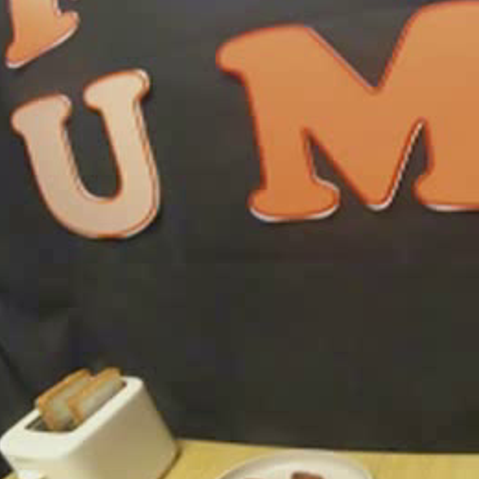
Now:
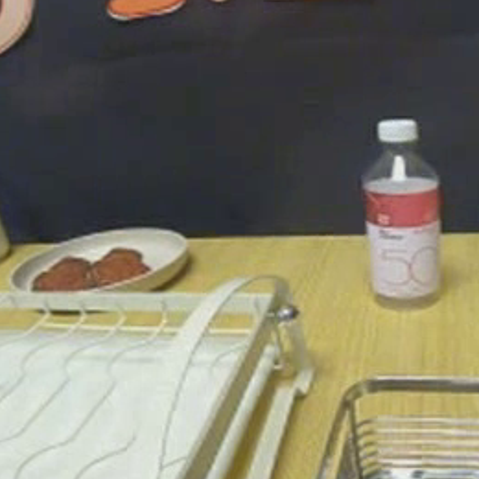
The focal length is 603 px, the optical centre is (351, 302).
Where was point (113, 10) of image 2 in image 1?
[256, 208]
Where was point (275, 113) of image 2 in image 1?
[444, 325]
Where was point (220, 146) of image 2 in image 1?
[386, 353]
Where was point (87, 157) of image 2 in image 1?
[243, 351]
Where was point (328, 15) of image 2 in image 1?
out of view
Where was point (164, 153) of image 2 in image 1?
[327, 356]
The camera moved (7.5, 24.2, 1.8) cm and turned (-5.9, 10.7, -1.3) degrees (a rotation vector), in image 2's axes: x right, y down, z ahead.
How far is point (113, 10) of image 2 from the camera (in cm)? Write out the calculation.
In image 1: (256, 208)
Lens distortion: too large to triangulate
Depth by eye ≈ 70.6 cm
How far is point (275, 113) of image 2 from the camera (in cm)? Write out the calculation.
In image 1: (444, 325)
Lens distortion: too large to triangulate
Depth by eye ≈ 75.5 cm
